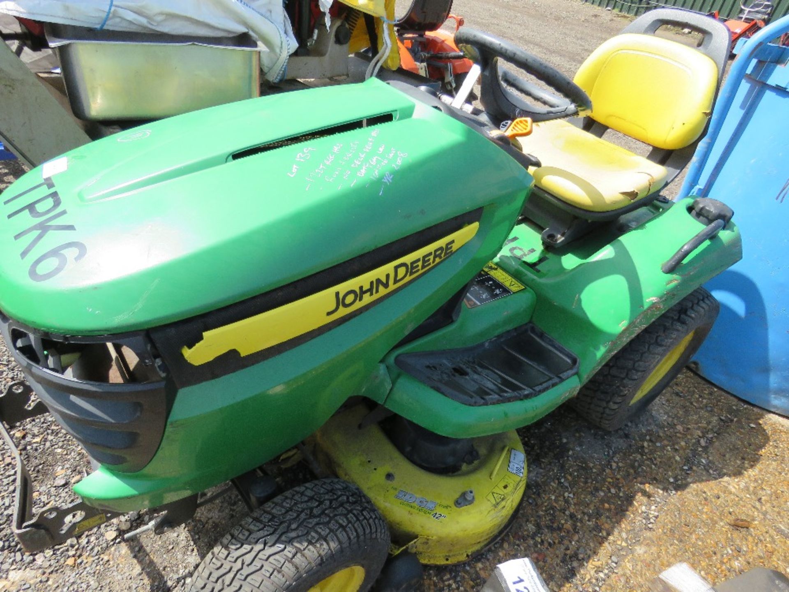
Question: Which of the green bodywork panel located at <570, 309> and the stainless steel tub located at <151, 72> is the camera farther from? Answer in a sentence.
Answer: The stainless steel tub sits farther back.

Question: Tell me how long the stainless steel tub located at <151, 72> is, end to end. Tell me briefly.
Answer: Roughly 0.56 metres at its longest.

Question: The black footrest step located at <494, 367> is how far from the camera? Tell me briefly.
Answer: 1.76 metres from the camera.

